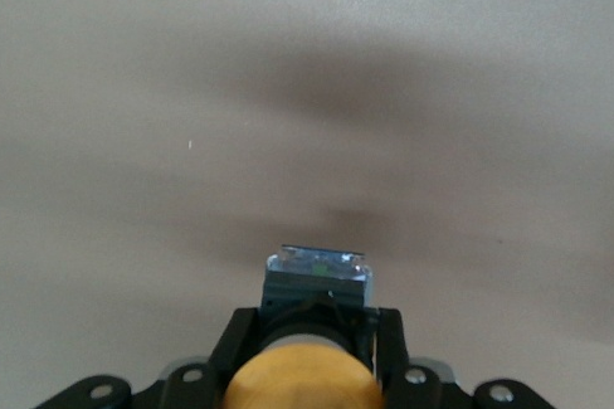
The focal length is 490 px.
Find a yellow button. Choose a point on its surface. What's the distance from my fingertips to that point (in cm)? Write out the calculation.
Where the fingertips would meet: pixel (319, 339), depth ≈ 16.4 cm
Yellow button: pixel (302, 402), depth ≈ 10.7 cm
Ahead = object depth - fingertip depth = 10.7 - 16.4 = -5.7 cm
Right of the fingertips ≈ 0.0 cm
Down from the fingertips ≈ -0.6 cm
Distance = √(ahead² + right² + down²) = √((-5.7)² + 0.0² + (-0.6)²) = 5.7 cm
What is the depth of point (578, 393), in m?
0.284
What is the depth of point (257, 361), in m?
0.112
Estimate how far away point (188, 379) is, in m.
0.115
